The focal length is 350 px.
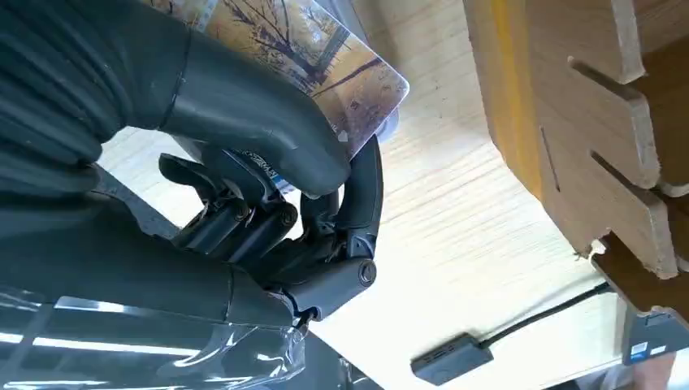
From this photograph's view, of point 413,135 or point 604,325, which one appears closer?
point 413,135

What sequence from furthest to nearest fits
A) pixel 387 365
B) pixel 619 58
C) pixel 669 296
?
pixel 387 365
pixel 669 296
pixel 619 58

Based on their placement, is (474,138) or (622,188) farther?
(474,138)

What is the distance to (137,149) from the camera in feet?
0.54

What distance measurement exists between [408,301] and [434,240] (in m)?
0.07

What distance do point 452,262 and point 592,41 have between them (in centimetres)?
20.7

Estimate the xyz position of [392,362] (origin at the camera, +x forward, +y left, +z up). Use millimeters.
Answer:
(368, -51, -173)

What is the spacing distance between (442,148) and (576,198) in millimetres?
85

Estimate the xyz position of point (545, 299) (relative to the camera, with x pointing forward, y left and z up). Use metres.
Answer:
(0.326, -0.188, -0.095)

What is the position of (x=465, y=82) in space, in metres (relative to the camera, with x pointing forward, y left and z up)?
(0.170, -0.059, 0.056)

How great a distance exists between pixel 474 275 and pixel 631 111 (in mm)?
225

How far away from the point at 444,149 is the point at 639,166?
11.8cm

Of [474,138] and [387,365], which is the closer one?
[474,138]

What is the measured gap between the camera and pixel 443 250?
10.01 inches

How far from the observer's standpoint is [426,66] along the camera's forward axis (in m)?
0.16

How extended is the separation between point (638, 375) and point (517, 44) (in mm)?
826

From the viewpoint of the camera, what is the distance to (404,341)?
1.114 ft

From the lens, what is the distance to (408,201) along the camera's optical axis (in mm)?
218

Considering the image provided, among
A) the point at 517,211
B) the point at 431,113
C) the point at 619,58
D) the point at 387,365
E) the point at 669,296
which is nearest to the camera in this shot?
the point at 619,58

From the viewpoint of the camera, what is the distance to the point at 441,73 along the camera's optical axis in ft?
0.55

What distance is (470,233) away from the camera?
0.25m

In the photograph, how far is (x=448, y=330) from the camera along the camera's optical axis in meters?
0.34

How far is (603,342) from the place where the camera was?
414 mm
